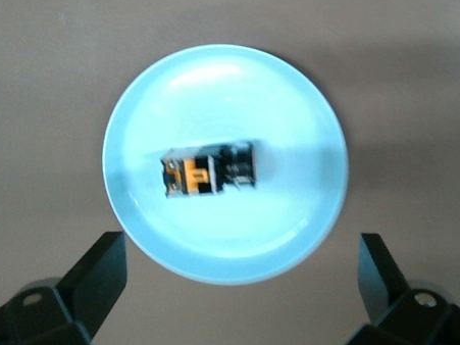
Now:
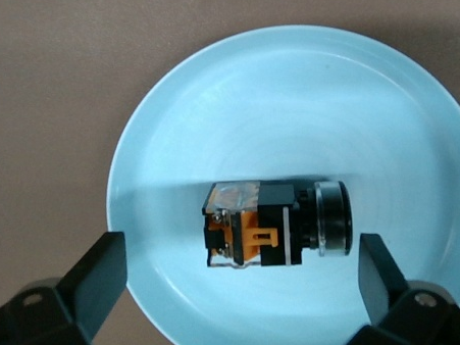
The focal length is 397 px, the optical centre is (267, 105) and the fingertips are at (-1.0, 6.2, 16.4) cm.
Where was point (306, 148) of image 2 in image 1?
[231, 123]
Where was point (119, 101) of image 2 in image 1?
[109, 98]
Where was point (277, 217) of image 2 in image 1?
[205, 162]
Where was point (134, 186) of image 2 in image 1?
[120, 153]
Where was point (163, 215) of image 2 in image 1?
[140, 171]
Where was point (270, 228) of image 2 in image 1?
[202, 168]
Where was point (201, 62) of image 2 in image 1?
[159, 70]
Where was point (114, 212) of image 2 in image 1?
[107, 169]
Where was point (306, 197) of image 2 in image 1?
[226, 150]
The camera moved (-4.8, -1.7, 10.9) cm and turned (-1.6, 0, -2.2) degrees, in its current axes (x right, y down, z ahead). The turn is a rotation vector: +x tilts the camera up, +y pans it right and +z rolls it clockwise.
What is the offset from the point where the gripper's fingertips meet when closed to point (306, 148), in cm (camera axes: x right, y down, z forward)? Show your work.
In image 1: (231, 123)
Lens distortion: small
Corrected for the turn = (231, 123) rotated by (1.6, 0, 2.2) degrees = (231, 111)
Parallax in x = 231 - 306 = -75 px
Pixels from centre = 231 - 267 = -36 px
Depth = (focal length * move right - pixels from centre * move ahead) / parallax = (397 * (-4.8) - (-36) * 10.9) / (-75) = (-1905.6 - (-392.4)) / (-75) = -1513.2 / (-75) = 20.2 cm
Right of the camera = (x - centre x) * depth / focal length = (306 - 267) * 20.2 / 397 = 2.0 cm
Down from the camera = (y - centre y) * depth / focal length = (148 - 105) * 20.2 / 397 = 2.2 cm
Offset = (right, down, depth) - fingertips = (2.0, 2.2, 20.2) - (-1.0, 6.2, 16.4) = (3.0, -4.0, 3.8) cm
Would closing now pinch that exact spot? no
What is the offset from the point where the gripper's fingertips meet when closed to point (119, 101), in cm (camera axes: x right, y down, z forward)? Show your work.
In image 1: (109, 98)
Lens distortion: small
Corrected for the turn = (109, 98) rotated by (1.6, 0, 2.2) degrees = (109, 81)
Parallax in y = 81 - 101 = -20 px
Pixels from centre = 81 - 105 = -24 px
Depth = (focal length * move down - pixels from centre * move ahead) / parallax = (397 * (-1.7) - (-24) * 10.9) / (-20) = (-674.9 - (-261.6)) / (-20) = -413.3 / (-20) = 20.7 cm
Right of the camera = (x - centre x) * depth / focal length = (119 - 267) * 20.7 / 397 = -7.7 cm
Down from the camera = (y - centre y) * depth / focal length = (101 - 105) * 20.7 / 397 = -0.2 cm
Offset = (right, down, depth) - fingertips = (-7.7, -0.2, 20.7) - (-1.0, 6.2, 16.4) = (-6.7, -6.4, 4.3) cm
Would closing now pinch that exact spot? no
